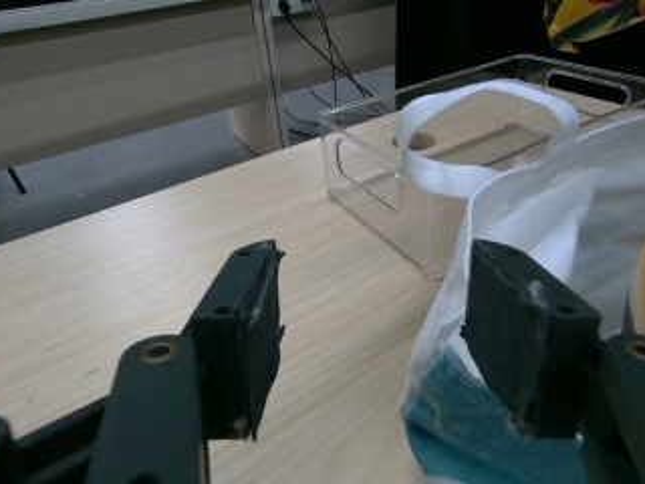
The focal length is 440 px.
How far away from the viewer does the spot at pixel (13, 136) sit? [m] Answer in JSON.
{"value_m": 1.275}

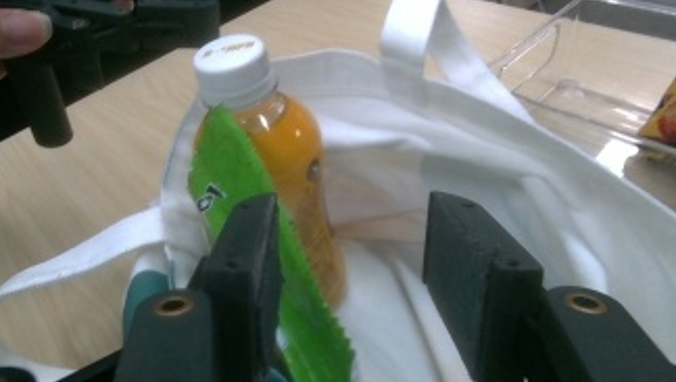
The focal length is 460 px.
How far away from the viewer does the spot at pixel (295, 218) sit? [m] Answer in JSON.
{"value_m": 0.210}

